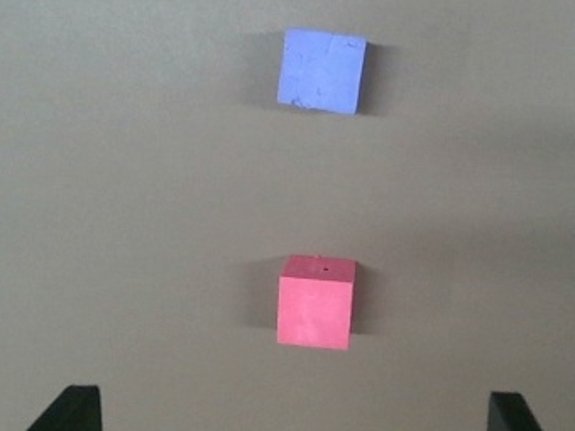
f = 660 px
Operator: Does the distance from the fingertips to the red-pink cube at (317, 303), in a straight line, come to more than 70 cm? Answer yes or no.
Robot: no
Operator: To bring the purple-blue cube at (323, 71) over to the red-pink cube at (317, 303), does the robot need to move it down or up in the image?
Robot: down
